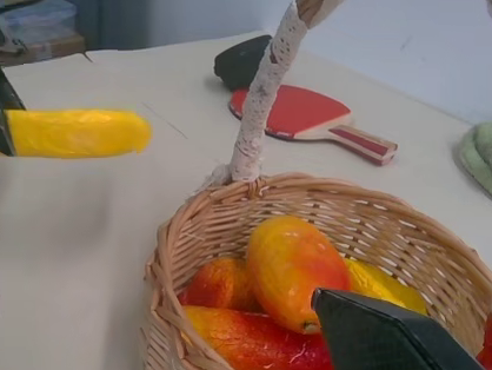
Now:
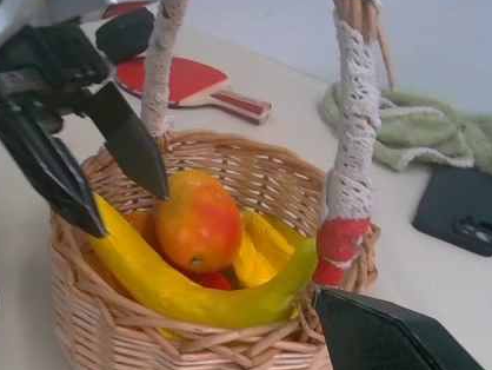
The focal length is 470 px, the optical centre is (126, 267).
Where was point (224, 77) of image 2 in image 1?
[346, 111]
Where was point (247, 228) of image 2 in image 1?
[343, 275]
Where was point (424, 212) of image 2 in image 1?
out of view
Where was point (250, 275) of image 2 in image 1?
hidden
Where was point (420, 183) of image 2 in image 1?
out of view
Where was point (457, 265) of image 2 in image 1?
out of view
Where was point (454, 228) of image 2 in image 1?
out of view
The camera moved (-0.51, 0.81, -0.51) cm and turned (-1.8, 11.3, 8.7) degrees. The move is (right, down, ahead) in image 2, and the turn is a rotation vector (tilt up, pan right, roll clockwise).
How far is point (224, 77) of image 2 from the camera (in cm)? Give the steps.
In image 1: (346, 111)
Lens distortion: small
With the camera's turn undone = (346, 111) rotated by (1.8, -11.3, -8.7) degrees = (218, 82)
Disparity in x = 218 − 224 = -6 px, too small to triangulate
Depth ≈ 67.6 cm
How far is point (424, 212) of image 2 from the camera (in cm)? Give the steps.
In image 1: out of view, so can't triangulate
Depth ≈ 44.5 cm
